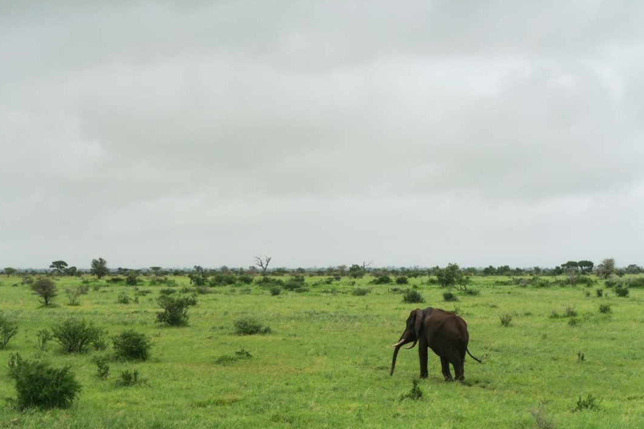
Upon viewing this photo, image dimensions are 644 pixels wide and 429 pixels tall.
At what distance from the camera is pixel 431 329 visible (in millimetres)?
15233

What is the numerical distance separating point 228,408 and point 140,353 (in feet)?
25.0

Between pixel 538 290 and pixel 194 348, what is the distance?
4260 cm

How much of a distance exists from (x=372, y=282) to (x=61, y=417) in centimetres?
5932

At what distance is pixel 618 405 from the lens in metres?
12.5

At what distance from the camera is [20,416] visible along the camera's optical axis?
11283 millimetres

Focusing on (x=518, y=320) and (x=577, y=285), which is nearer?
(x=518, y=320)

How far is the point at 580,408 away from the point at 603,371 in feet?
18.5

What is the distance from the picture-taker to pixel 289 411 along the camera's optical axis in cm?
1197

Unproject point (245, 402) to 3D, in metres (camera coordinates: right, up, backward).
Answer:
(-1.94, -4.82, -12.72)

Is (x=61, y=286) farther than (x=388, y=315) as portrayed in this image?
Yes

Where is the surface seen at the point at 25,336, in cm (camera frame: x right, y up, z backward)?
(-1409, -580, -2372)

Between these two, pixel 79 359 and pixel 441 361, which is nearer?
pixel 441 361

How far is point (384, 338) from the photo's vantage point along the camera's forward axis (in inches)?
924

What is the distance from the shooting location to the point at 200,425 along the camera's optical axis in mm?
10728

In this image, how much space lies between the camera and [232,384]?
1465 centimetres

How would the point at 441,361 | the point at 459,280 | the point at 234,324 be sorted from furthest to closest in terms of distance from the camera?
the point at 459,280 → the point at 234,324 → the point at 441,361

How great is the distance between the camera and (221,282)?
6640 centimetres

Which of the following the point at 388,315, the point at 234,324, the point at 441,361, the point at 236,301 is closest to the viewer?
the point at 441,361

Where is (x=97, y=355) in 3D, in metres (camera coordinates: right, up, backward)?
(-8.49, -5.35, -18.88)

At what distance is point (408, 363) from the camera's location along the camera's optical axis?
18333mm

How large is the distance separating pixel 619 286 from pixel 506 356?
3610 cm

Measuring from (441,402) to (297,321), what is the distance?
17.2 m
